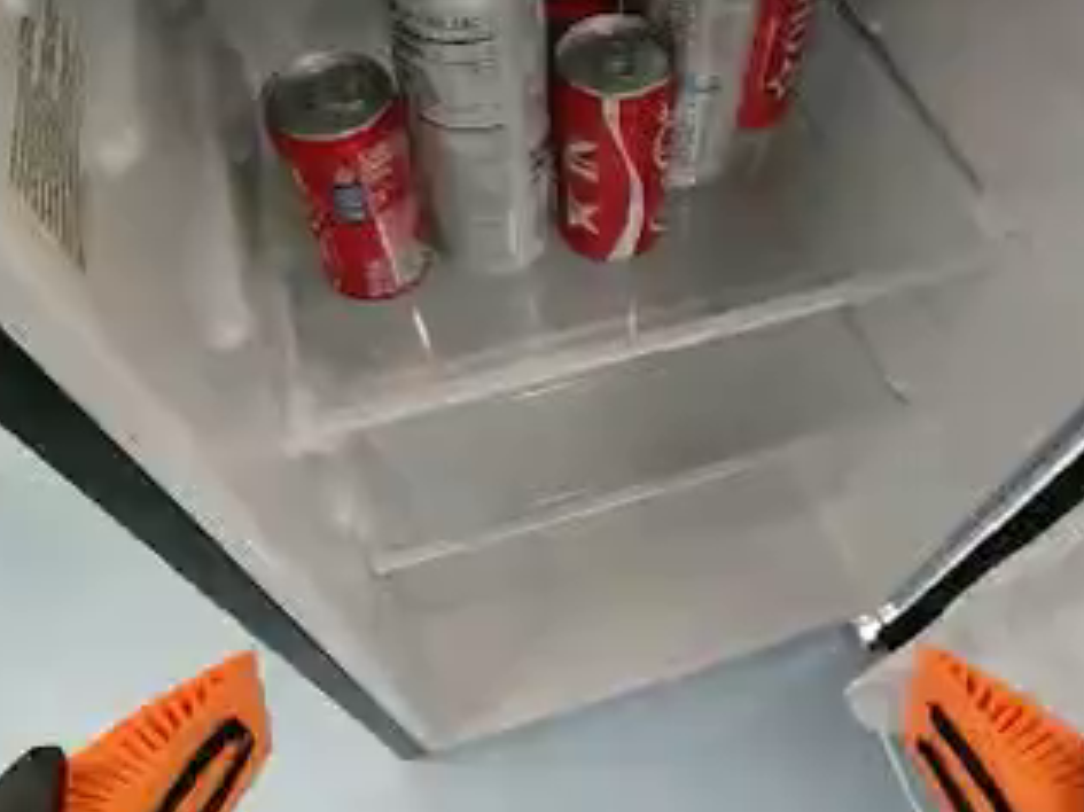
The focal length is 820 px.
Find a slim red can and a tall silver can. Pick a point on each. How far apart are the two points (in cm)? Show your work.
Slim red can: at (786, 12), depth ≈ 41.7 cm
Tall silver can: at (469, 80), depth ≈ 32.8 cm
Gap in the image plane ≈ 16.9 cm
Depth gap = 41.7 - 32.8 = 8.9 cm
Total distance = sqrt(gap in the image plane^2 + depth gap^2) = sqrt(16.9^2 + 8.9^2) = 19.1 cm
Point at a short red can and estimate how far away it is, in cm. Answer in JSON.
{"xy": [349, 184], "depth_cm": 35.5}
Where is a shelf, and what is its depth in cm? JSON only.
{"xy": [624, 345], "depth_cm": 41.1}
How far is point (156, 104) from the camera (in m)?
0.305
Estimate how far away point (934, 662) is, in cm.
17.0
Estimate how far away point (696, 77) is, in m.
0.398
